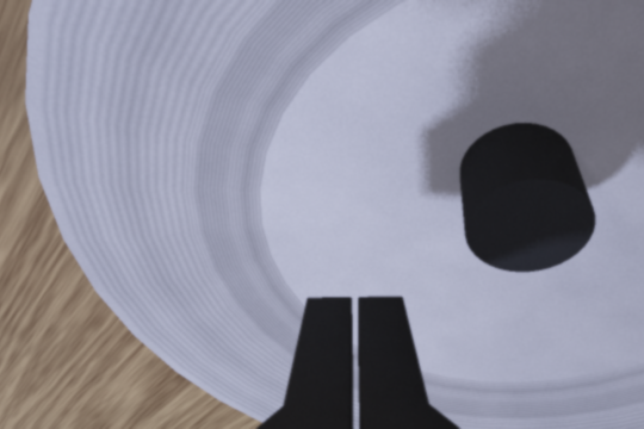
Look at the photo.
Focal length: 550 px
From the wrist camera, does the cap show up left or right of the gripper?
Right

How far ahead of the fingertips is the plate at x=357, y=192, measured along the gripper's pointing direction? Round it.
4 centimetres

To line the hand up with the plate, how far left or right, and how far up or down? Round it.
Right 0 centimetres / up 1 centimetre

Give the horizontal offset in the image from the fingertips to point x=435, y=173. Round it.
Right 2 centimetres

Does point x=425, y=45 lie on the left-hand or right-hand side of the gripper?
Right

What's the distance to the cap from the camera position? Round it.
11 centimetres

